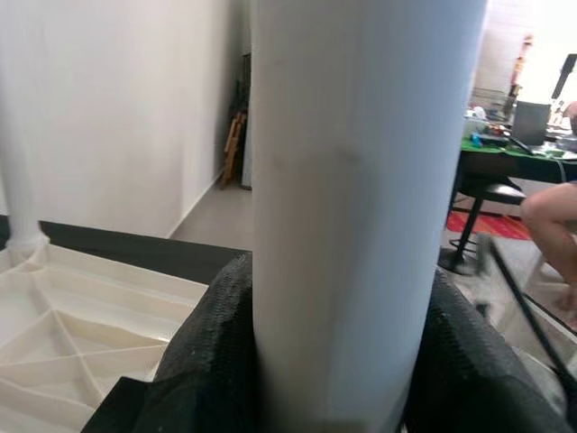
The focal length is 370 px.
**Between the point at (345, 416) and the point at (302, 419), how far is it? (Unit: cm) Digits only.**
0.7

**Is the point at (302, 419) in excess of 3cm from the lens?**
yes

**Compute the norm of the vector from the point at (348, 290) to the point at (435, 332). (Unit: cm) Digits only.**
2.0

**Estimate the camera's range to the point at (345, 416). (Unit: cm) Digits only.**
5.9

**What distance separates the point at (418, 389) from the camera? (Unit: cm) Digits only.**
6.3

**Estimate how far from the lens the point at (348, 290) is. (Unit: cm) Digits only.**
5.5

